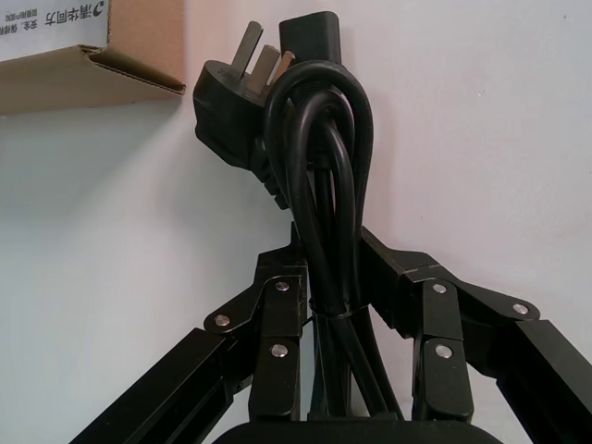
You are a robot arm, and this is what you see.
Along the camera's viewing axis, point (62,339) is 23.0 cm out.
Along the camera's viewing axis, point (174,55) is 17.5 cm out.
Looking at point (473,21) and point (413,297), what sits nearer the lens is point (413,297).
